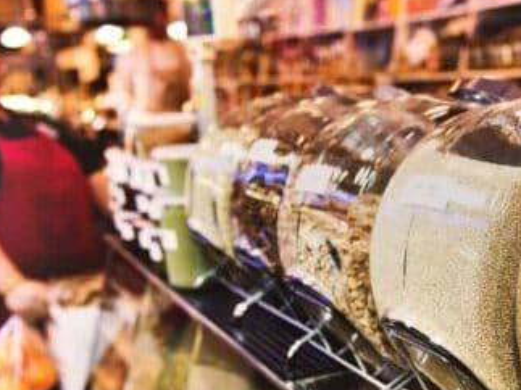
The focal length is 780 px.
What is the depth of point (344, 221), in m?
0.981
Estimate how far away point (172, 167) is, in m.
1.549
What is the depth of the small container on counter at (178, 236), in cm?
153.6
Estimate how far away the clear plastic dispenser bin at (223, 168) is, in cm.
134.6
